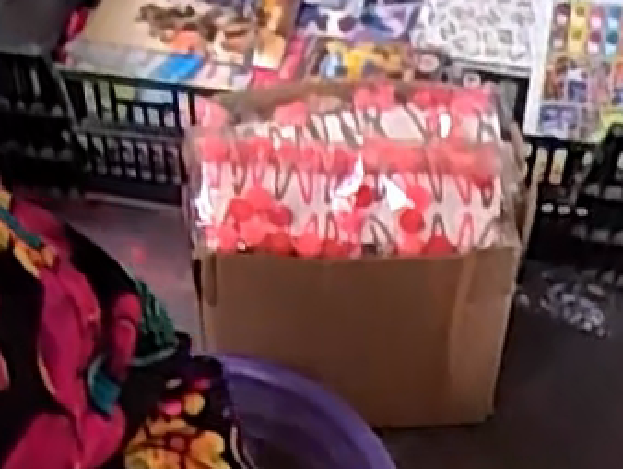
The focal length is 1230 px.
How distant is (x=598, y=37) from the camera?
120.1cm

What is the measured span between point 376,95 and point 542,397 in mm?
284

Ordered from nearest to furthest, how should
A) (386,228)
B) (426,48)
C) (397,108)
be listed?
(386,228) < (397,108) < (426,48)

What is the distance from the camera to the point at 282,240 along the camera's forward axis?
0.85 metres

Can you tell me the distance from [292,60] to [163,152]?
18.7 centimetres

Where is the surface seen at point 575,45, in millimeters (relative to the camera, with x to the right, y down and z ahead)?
(254, -181, 1208)

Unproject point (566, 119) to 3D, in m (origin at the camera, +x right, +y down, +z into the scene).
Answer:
(0.236, -0.106, 1.160)

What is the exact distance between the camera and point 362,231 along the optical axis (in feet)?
2.81

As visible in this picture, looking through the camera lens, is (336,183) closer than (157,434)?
No

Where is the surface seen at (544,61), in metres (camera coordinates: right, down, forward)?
(0.224, -0.166, 1.210)

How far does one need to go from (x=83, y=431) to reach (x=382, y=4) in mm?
1061

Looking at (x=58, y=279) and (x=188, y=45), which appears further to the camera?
(x=188, y=45)

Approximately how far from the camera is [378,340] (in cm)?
92.4

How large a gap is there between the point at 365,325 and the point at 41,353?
0.64m

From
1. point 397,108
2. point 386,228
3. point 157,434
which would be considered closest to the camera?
point 157,434

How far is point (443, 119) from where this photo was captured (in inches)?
36.20

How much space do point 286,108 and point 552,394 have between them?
0.32 meters

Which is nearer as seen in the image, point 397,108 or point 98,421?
point 98,421

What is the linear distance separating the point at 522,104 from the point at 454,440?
0.35 meters

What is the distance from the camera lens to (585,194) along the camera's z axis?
1.04m

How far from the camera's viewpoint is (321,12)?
1294 millimetres

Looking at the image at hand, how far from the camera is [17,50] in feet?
3.50

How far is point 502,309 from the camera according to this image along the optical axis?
0.90m
